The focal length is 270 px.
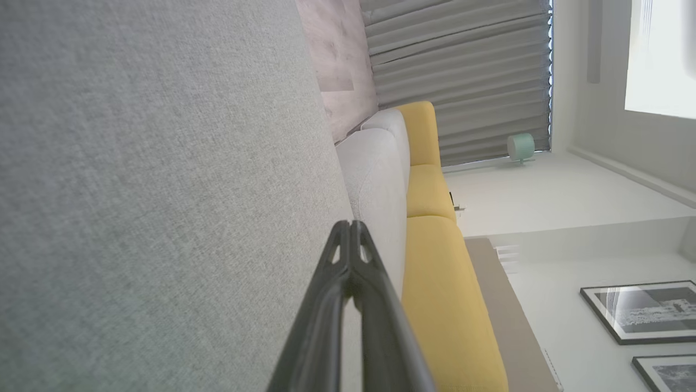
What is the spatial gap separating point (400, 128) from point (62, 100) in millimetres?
2038

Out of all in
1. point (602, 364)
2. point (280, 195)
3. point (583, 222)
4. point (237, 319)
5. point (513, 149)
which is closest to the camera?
point (237, 319)

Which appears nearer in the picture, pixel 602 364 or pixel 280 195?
pixel 280 195

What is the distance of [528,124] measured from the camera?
317.4 centimetres

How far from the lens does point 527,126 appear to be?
10.437 feet

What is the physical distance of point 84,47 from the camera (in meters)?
0.10

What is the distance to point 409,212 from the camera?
1794mm

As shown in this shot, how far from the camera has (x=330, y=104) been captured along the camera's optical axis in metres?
1.54

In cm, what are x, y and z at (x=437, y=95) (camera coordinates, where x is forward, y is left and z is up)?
(324.0, -110.4, 137.1)

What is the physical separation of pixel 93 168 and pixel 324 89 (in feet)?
5.06

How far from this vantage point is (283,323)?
0.19 m

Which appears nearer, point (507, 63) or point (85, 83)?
point (85, 83)

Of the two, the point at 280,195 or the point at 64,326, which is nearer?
the point at 64,326

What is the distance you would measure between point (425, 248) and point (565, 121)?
299.3 cm

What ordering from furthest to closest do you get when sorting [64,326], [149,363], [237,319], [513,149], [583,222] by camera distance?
[513,149] → [583,222] → [237,319] → [149,363] → [64,326]

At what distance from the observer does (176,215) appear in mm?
127

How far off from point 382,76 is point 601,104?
7.629ft

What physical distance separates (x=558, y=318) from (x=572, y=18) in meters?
3.11

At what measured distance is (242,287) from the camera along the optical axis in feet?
0.53

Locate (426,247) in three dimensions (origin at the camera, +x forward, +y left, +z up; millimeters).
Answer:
(1386, -413, -210)

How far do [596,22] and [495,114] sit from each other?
121.2 centimetres

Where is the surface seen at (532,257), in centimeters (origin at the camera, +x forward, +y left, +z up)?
(186.8, -132.0, -35.8)

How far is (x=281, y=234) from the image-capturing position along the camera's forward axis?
0.20 m
